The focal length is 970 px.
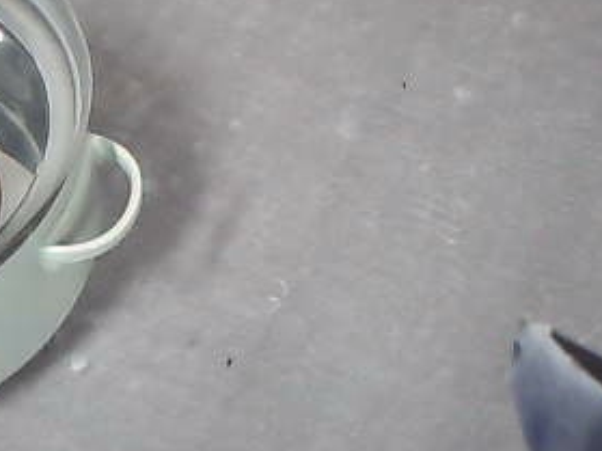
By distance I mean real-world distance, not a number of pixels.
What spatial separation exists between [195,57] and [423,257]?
20.9 cm

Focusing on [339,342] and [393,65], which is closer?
[339,342]

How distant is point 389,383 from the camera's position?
1.861 ft

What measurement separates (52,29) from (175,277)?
17.1 cm

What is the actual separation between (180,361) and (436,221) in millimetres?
186

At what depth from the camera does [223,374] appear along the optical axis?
1.830 feet

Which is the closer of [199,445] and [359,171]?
[199,445]

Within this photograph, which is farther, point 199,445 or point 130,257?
point 130,257

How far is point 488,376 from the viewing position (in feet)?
1.893

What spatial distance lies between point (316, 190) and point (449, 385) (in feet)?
0.473

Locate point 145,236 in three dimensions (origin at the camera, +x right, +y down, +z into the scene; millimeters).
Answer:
(-96, 7, 595)

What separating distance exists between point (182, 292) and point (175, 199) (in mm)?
65

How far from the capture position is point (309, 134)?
64.6cm

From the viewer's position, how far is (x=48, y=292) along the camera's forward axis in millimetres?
491

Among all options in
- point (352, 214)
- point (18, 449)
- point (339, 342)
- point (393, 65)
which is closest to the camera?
point (18, 449)

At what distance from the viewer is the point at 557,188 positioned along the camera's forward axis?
646mm

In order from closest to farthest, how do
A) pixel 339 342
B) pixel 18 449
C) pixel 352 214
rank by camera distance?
1. pixel 18 449
2. pixel 339 342
3. pixel 352 214

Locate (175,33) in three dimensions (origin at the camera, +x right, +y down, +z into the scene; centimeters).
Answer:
(-8.8, -13.6, 67.6)

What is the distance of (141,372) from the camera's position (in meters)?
0.552

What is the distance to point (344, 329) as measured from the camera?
0.581 meters

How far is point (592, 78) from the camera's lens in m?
0.694

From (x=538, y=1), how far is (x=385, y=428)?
348 mm

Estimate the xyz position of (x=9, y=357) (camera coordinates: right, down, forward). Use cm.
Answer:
(-15.1, 6.9, 49.8)
